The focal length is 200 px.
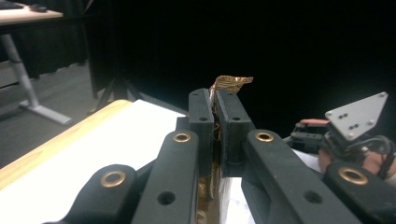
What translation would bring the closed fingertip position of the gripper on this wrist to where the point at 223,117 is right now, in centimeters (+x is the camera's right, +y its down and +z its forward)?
(0.6, 0.7, -1.8)

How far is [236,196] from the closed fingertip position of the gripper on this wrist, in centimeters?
29.0

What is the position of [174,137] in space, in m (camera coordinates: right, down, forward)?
(-0.009, 0.010, 0.076)

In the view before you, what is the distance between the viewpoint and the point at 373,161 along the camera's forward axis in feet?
0.982

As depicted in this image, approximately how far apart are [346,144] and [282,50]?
63.8 cm

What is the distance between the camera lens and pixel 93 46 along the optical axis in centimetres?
128.4

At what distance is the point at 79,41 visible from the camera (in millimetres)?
2287

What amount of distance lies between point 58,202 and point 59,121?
142.5 centimetres

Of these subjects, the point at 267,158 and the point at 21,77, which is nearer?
the point at 267,158

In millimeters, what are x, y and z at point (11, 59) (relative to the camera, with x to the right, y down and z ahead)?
(-1253, -356, 1353)

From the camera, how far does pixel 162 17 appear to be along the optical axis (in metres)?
1.158

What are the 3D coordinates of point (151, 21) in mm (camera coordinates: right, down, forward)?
(-279, -544, 1216)

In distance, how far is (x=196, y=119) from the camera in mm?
85

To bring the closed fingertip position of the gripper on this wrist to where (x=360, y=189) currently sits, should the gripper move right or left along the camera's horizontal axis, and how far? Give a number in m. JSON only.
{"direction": "right", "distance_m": 0.038}

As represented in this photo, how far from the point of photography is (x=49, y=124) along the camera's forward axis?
148.5 cm

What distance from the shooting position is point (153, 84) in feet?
4.624

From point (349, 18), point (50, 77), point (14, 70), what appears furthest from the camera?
point (50, 77)

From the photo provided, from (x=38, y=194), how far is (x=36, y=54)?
7.453ft

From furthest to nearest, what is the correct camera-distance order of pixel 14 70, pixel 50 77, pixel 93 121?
1. pixel 50 77
2. pixel 14 70
3. pixel 93 121

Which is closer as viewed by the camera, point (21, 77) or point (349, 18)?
point (349, 18)

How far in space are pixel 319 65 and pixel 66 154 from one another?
0.870 meters

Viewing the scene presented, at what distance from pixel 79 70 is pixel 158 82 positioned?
58.32 inches

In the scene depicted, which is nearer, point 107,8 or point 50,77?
point 107,8

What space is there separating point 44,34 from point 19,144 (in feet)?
4.142

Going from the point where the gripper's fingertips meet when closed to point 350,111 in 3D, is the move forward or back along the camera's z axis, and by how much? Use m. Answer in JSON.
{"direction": "forward", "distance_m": 0.195}

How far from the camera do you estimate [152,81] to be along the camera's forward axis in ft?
4.604

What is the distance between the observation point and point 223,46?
100.4 centimetres
